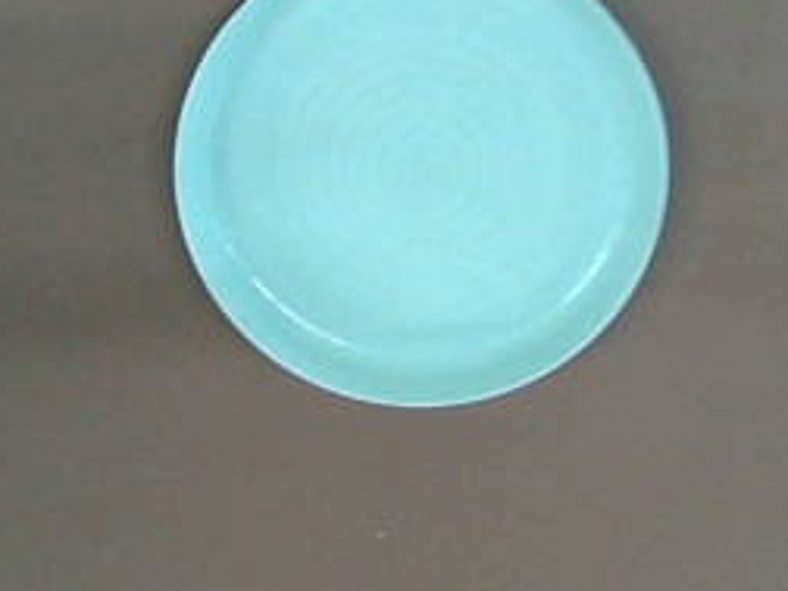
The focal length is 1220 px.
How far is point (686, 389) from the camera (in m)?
0.495
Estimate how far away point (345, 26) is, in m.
0.454
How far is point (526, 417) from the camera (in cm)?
49.8
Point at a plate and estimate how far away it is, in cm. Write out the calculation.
Location: (423, 148)
Endpoints: (176, 168), (667, 168)
Size in the image = 667 - 176 = 491 px
Physical size ~ 18.7 cm
Depth = focal length * physical size / size in the image = 1220 * 18.7 / 491 = 46.5 cm
